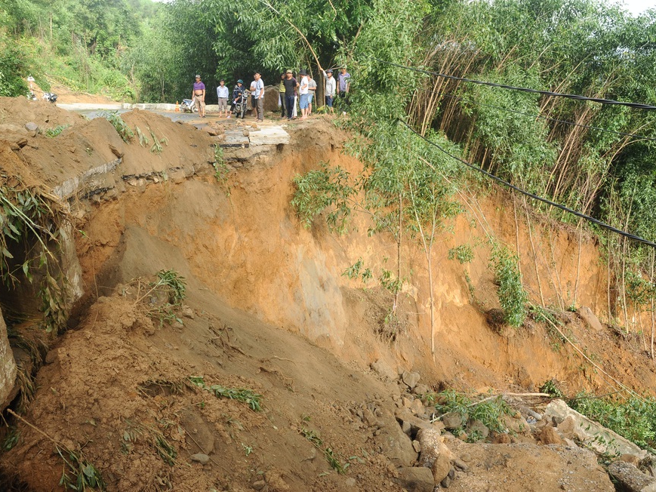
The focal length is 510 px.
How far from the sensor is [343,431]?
6.05 m

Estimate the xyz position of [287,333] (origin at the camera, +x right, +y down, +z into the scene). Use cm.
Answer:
(-63, 135, 796)

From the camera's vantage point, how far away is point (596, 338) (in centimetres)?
1314

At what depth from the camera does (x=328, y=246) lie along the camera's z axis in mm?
9930

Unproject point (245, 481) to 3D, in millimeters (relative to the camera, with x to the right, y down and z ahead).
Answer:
(-685, 1955, 4255)

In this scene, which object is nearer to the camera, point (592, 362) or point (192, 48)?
point (592, 362)

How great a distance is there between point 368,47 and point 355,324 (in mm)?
4925

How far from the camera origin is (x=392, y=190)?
9.16 metres

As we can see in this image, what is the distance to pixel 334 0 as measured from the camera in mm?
12361

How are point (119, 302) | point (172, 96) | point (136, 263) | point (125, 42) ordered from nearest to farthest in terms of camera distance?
point (119, 302)
point (136, 263)
point (172, 96)
point (125, 42)

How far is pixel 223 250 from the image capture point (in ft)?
26.0

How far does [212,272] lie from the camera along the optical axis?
7628 mm

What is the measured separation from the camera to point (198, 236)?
7.54m

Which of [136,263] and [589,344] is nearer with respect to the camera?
[136,263]

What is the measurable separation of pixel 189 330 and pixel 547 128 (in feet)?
38.5

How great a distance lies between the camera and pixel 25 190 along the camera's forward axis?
4.18 metres

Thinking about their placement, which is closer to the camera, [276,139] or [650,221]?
[276,139]

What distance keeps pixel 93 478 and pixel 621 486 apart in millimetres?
6210

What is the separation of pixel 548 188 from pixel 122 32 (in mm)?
22622

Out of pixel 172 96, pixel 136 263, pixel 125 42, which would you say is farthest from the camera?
pixel 125 42

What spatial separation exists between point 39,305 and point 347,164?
745 centimetres

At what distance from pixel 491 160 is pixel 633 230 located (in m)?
5.20

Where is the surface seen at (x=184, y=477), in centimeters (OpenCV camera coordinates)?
(-109, 176, 389)
